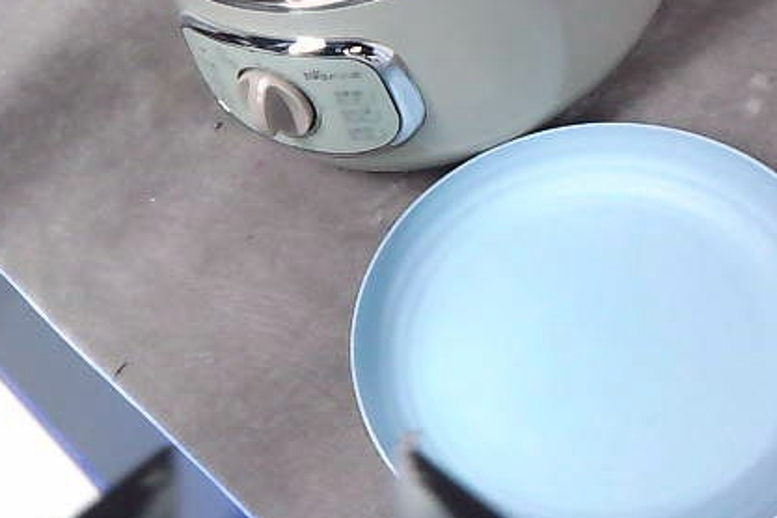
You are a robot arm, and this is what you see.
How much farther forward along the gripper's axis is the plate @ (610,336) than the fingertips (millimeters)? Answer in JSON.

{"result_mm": 219}

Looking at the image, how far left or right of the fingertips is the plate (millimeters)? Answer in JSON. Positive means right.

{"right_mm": 139}

